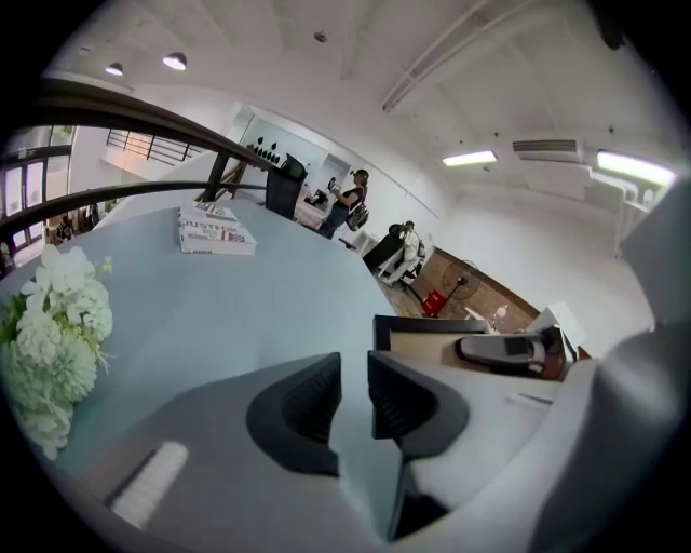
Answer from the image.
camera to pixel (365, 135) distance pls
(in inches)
104 inches

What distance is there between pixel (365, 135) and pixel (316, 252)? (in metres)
3.33 metres

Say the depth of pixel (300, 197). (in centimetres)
175 centimetres

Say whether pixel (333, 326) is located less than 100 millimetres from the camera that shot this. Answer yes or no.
no

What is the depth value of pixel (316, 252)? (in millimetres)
651 millimetres

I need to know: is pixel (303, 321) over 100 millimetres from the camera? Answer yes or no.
yes

